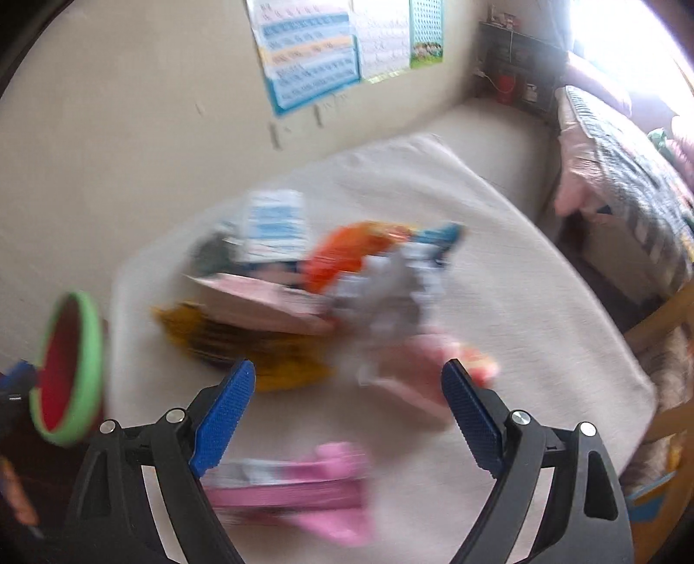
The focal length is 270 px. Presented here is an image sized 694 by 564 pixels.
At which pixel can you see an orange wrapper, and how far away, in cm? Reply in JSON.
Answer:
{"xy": [338, 256], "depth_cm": 22.4}

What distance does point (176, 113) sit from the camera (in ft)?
1.25

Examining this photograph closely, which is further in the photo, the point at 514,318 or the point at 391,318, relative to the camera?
the point at 514,318

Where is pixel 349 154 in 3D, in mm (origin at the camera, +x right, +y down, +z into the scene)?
(4, -204, 359)

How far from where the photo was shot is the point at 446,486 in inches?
5.98

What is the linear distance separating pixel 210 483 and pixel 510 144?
5.775 feet

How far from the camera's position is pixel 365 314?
0.16 meters

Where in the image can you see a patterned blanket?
[628,173]

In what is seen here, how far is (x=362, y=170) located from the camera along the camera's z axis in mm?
336

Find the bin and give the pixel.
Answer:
(82, 347)

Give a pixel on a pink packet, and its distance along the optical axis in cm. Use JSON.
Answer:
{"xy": [303, 490], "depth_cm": 12.3}

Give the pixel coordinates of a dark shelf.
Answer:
(512,57)

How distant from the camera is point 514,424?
0.206 ft

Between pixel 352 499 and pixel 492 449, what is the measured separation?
107 mm

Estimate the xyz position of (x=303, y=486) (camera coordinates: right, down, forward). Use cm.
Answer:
(-2.5, 11.4, 12.4)

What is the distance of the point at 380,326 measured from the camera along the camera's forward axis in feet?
0.52

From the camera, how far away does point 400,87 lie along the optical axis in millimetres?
907

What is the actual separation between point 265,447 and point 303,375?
0.07 metres

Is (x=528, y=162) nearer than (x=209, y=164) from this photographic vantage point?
No

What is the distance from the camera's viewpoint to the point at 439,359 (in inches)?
6.77

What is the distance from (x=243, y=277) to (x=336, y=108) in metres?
0.82

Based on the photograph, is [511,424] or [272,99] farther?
[272,99]

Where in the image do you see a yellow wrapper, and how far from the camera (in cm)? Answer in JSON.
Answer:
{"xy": [277, 364], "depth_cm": 18.8}
